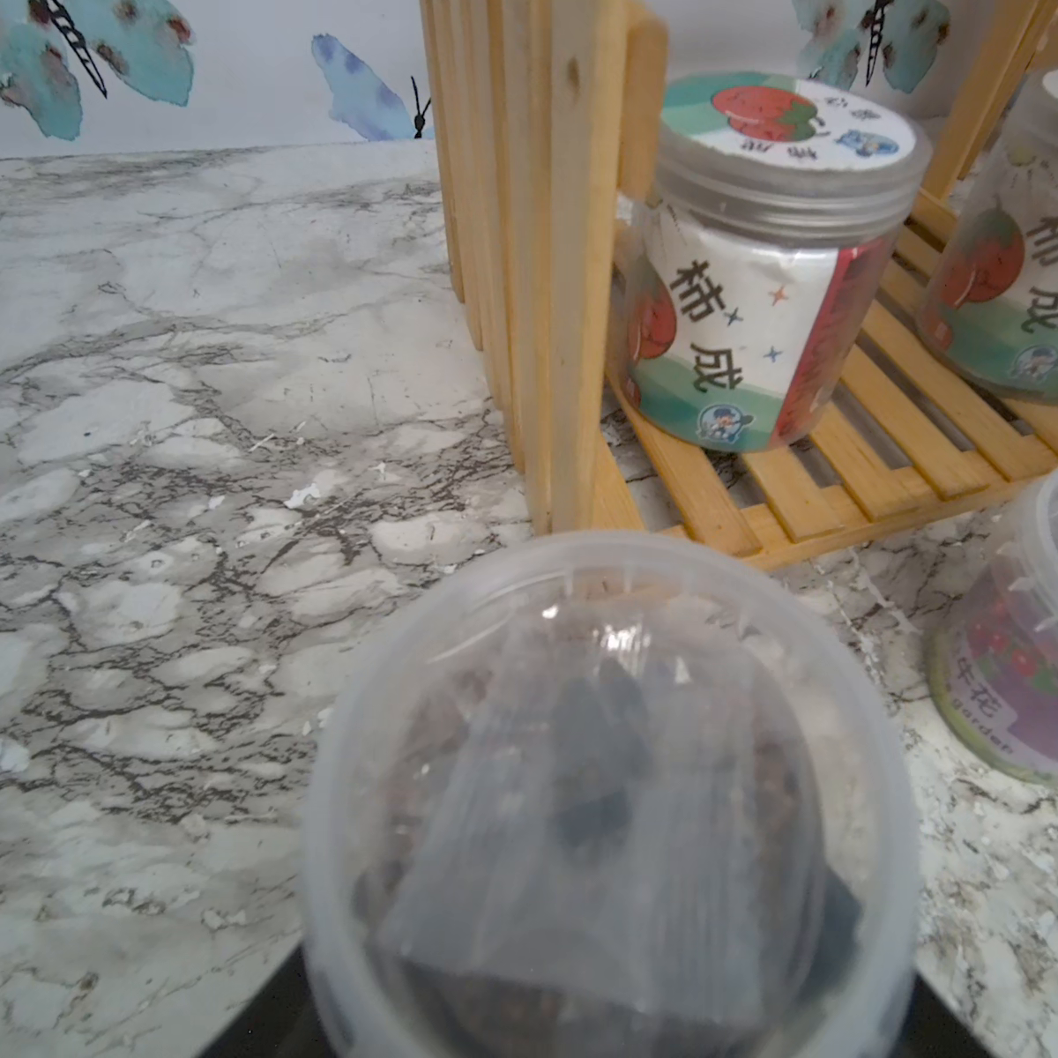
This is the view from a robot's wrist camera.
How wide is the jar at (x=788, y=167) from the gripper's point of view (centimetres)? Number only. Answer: 7.5
